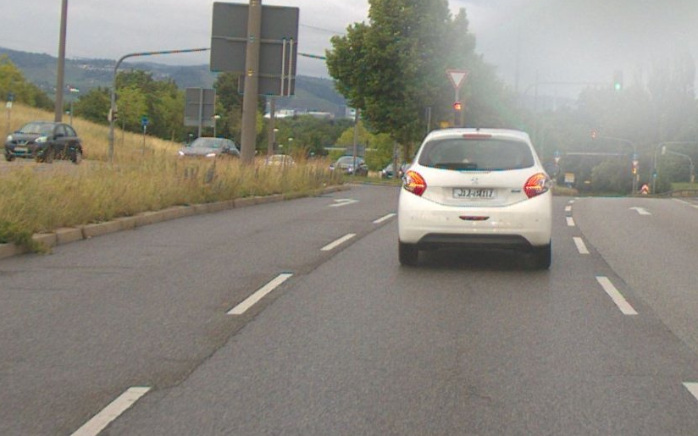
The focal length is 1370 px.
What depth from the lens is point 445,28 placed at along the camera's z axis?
61.5 meters

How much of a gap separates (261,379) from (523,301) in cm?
408

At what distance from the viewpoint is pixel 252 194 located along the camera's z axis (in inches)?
1149

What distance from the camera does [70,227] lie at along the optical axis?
17.7m

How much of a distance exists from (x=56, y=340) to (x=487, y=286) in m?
5.44

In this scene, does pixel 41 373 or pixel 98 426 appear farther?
pixel 41 373

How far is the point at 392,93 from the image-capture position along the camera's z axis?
64.3 metres

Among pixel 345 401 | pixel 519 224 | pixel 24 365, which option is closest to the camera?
pixel 345 401

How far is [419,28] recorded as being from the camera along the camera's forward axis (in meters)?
62.0

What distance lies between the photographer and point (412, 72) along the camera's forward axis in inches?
2424

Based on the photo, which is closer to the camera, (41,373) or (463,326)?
(41,373)

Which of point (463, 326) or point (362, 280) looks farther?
point (362, 280)

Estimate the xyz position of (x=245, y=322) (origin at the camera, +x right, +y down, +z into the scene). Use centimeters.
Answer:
(-75, 72, 1016)

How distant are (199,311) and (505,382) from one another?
3.64 metres

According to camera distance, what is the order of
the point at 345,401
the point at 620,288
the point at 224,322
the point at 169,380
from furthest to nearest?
the point at 620,288 → the point at 224,322 → the point at 169,380 → the point at 345,401

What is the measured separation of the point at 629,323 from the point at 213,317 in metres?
3.17

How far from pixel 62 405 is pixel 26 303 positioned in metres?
4.28

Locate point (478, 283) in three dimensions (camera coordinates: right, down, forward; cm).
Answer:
(119, 58, 1266)

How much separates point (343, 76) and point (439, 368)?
55790 mm

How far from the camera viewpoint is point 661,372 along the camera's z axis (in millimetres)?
8217

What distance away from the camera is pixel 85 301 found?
11.3 meters

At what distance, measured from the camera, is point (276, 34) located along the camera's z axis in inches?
1454

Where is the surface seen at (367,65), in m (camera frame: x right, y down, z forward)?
(0.84, -6.69, 62.95)
